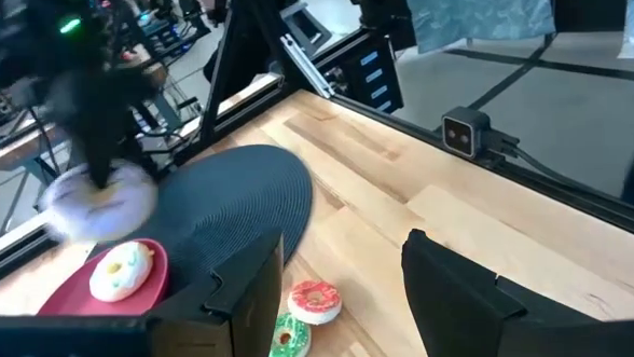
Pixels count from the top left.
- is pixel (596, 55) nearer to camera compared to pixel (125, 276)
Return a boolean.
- False
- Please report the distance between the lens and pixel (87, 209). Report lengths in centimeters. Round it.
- Approximately 29 centimetres
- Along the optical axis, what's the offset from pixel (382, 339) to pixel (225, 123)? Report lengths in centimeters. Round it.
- Approximately 43 centimetres
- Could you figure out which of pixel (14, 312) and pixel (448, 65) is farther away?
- Pixel (448, 65)
